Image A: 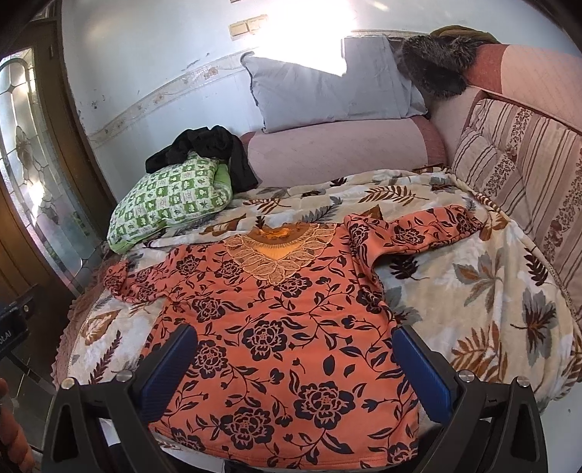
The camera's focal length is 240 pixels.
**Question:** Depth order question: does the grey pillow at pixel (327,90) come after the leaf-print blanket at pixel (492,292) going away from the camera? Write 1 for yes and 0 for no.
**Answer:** 1

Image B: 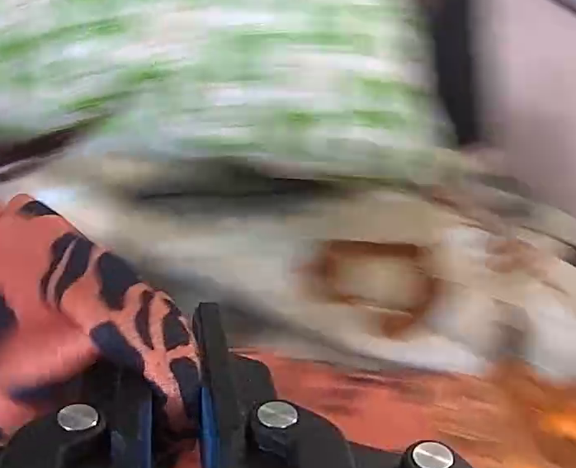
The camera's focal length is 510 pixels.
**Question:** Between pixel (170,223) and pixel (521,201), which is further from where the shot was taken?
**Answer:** pixel (521,201)

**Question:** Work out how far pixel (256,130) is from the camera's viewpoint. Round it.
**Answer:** approximately 33 cm

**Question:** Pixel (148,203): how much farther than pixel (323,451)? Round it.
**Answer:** approximately 27 cm

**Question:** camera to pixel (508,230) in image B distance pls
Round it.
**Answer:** approximately 47 cm

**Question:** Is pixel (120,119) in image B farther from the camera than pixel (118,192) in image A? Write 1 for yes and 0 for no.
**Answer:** 0

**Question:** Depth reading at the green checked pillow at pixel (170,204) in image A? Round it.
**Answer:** approximately 68 cm

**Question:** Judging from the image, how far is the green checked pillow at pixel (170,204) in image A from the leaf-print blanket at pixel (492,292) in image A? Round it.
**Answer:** approximately 86 cm

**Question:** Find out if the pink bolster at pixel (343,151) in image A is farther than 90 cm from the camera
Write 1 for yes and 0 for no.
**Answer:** 0

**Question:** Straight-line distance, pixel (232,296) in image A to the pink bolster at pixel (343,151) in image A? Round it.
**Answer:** approximately 56 cm

